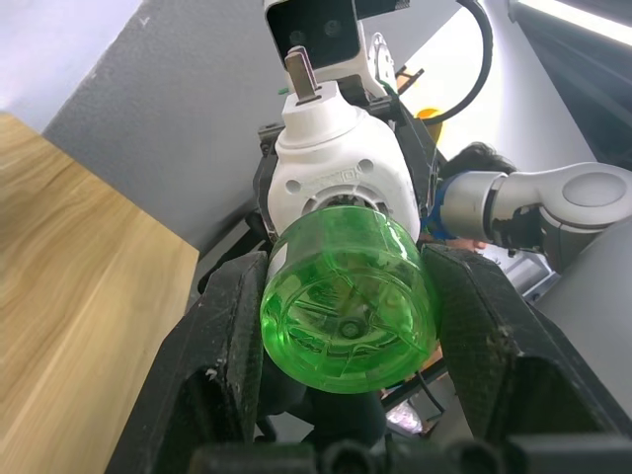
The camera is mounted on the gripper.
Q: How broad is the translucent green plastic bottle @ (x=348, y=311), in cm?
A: ~4 cm
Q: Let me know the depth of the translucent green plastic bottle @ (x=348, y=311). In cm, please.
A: ~9 cm
